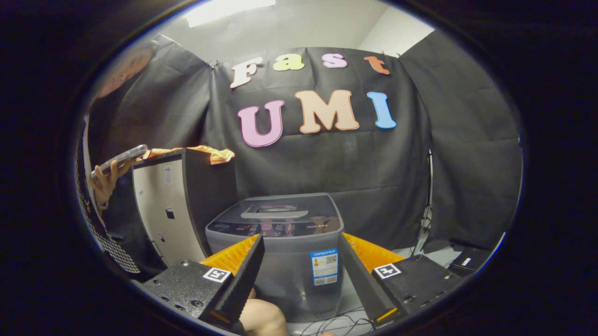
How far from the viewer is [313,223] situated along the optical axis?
0.439 m

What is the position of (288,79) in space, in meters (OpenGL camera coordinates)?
(-0.090, 0.724, -0.828)

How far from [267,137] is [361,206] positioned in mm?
763

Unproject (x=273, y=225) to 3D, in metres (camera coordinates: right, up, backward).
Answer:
(-0.089, -0.180, -0.442)

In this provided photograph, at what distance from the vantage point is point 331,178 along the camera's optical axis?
889 mm

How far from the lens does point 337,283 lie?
1.262 feet

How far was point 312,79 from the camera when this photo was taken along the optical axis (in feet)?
2.687

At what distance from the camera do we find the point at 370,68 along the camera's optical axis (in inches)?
31.90

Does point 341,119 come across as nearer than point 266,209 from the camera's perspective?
No

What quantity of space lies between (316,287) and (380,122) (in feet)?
3.467

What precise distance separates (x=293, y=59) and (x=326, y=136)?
739mm

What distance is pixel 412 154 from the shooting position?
902 mm

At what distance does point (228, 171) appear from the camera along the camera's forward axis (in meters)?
0.625

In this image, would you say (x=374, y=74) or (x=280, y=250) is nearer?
(x=280, y=250)

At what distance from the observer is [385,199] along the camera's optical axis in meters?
0.899

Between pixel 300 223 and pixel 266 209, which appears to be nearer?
pixel 300 223

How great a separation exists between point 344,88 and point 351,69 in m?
0.240

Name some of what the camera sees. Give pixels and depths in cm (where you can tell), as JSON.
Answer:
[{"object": "washing machine", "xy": [284, 275], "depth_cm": 36.3}, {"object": "tall cabinet", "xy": [163, 210]}, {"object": "orange cloth", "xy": [212, 152], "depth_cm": 47.9}, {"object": "black cloth wall", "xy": [458, 153]}, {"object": "phone", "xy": [119, 160]}, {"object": "thin stand", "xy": [428, 210]}]
